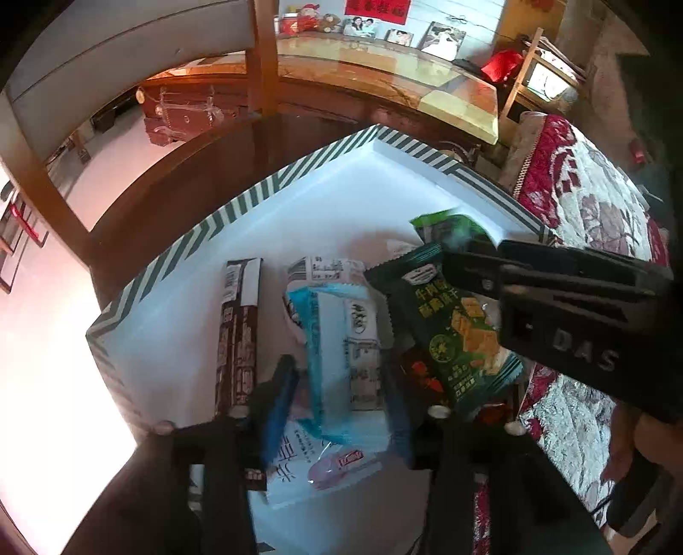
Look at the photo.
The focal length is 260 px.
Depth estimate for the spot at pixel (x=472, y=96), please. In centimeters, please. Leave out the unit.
48.1
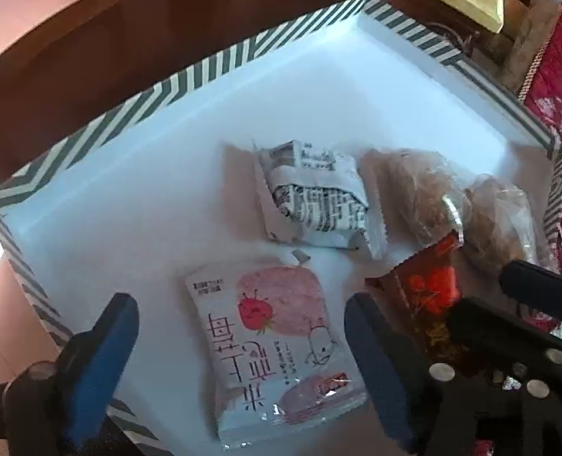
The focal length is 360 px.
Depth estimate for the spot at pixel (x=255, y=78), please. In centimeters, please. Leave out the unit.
22.2
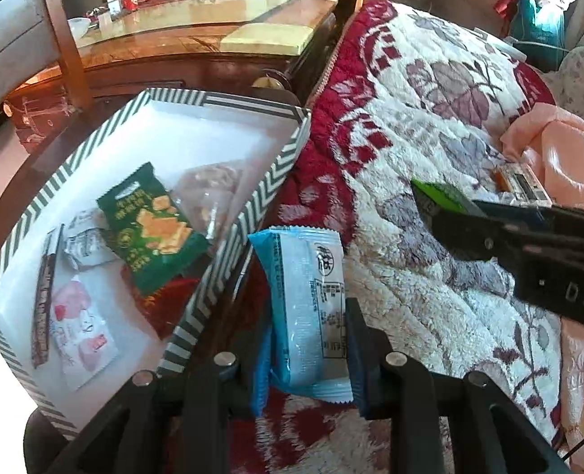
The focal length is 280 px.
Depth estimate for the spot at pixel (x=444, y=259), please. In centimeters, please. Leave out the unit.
20.4
